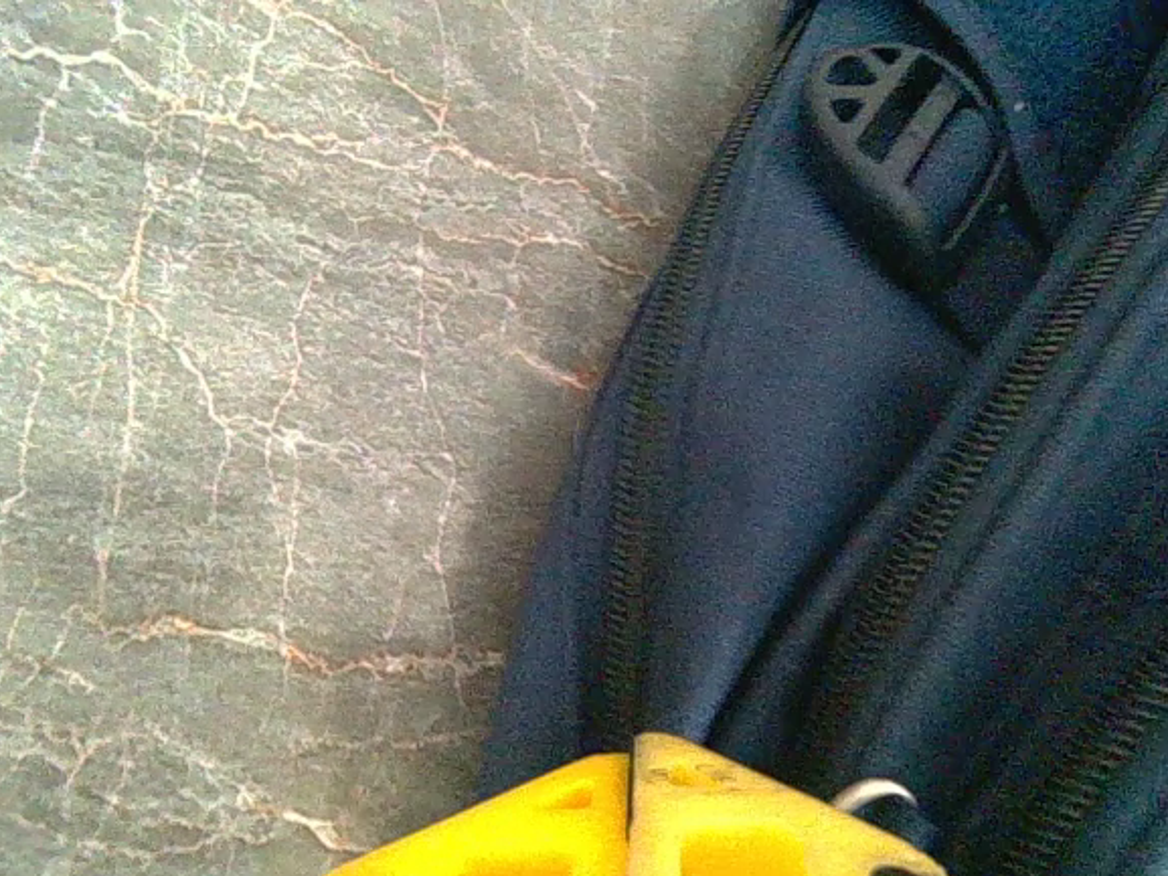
[request] Given the zipper at (877,611) and the black buckle at (881,100), return the one farther from the camera.
[reply] the black buckle
[request] More than 20 mm wide: is that true of the black buckle at (881,100)?
[reply] yes
[request] Checking: how far is the bag at (922,506) from my camera right now? Answer in mm.
[reply] 116 mm
